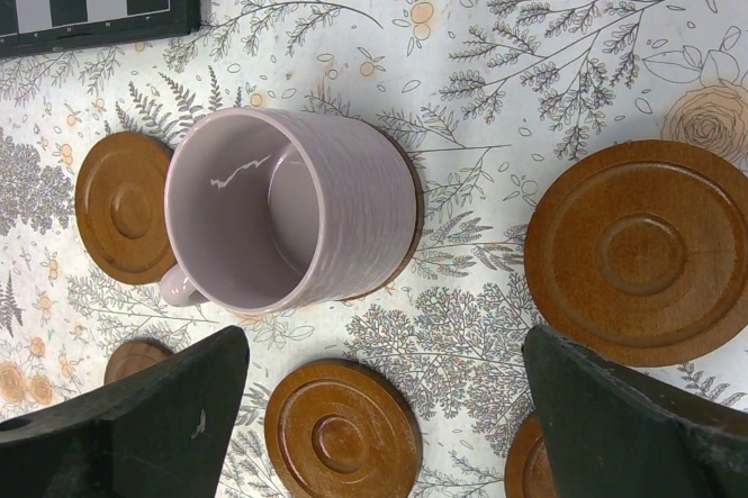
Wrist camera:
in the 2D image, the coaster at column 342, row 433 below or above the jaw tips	below
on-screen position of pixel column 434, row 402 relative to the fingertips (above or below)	below
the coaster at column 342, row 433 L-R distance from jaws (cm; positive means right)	-2.9
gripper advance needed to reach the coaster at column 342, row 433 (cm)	4.2
